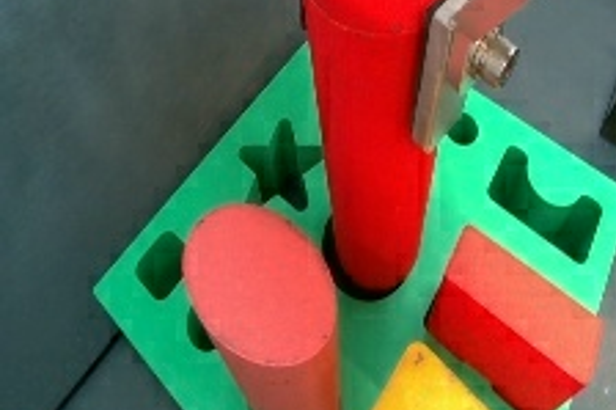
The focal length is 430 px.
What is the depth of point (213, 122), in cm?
31.5
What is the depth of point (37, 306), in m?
0.246
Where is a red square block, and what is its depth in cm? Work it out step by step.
Position in the image: (540, 348)
Opposite edges: (479, 370), (546, 279)
Size in the image = √((546 − 479)² + (370 − 279)²) = 113 px
Physical size ≈ 5.0 cm
Depth = focal length × physical size ÷ size in the image = 430 × 5.0 ÷ 113 = 19.0 cm
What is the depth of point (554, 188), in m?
0.268
